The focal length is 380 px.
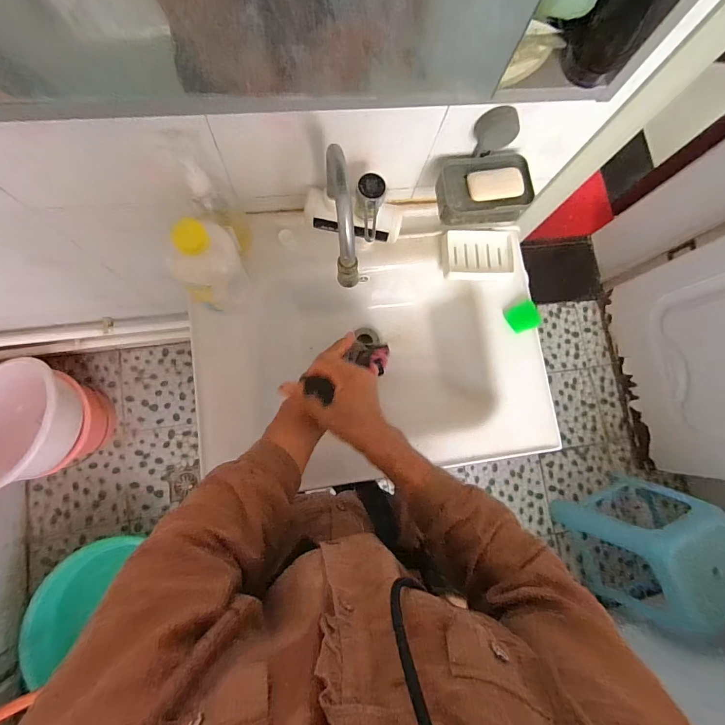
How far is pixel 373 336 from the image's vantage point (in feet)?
2.61

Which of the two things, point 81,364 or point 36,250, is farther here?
point 81,364

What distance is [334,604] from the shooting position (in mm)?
272

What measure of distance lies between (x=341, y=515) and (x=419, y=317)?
0.45 m

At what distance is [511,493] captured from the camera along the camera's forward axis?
4.744 ft

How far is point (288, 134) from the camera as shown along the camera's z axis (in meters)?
0.52

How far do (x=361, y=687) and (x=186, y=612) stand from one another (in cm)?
14.3

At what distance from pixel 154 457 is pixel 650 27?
155.5 centimetres

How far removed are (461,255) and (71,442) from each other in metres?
1.12

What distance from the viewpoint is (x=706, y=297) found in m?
1.19

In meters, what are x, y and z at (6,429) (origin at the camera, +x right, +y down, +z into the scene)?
(-1.007, 0.187, 1.106)

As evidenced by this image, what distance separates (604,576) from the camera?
141.0 cm

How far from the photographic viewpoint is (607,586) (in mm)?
1400

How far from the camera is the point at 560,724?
0.23m

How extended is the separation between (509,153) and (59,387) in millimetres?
1165

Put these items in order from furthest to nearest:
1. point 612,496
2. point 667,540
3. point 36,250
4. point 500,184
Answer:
1. point 612,496
2. point 667,540
3. point 36,250
4. point 500,184

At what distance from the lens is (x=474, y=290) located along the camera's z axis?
70.4cm

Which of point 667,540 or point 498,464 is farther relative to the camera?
point 498,464

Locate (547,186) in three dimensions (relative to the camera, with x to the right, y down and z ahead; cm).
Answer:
(33.6, -32.2, 69.1)

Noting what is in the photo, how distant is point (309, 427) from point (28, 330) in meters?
1.06

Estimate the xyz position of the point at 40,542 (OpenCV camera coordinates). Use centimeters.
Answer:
(-106.2, 59.1, 129.4)

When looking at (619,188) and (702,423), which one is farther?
(619,188)

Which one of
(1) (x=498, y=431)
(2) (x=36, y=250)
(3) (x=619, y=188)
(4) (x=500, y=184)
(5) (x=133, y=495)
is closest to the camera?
(4) (x=500, y=184)
